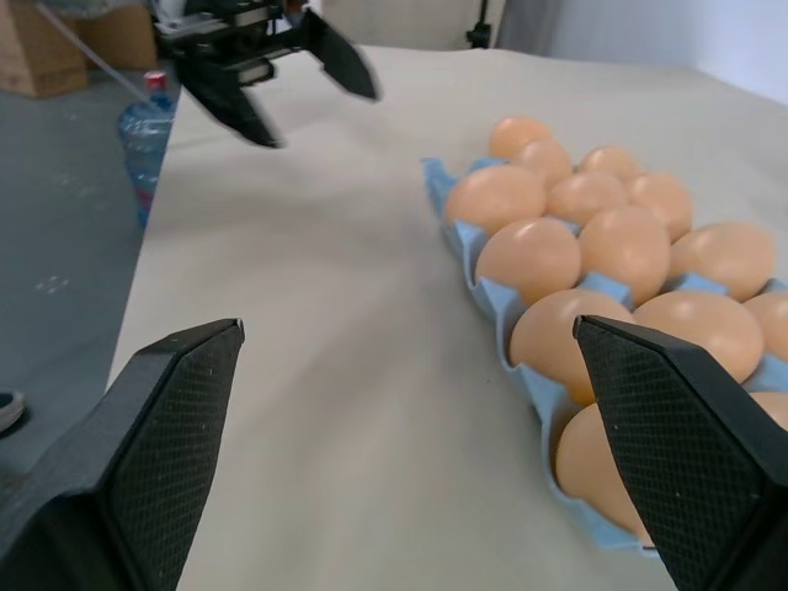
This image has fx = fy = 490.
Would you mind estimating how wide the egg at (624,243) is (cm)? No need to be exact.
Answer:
Roughly 4 centimeters.
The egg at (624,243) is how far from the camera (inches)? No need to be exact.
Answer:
Roughly 9 inches.
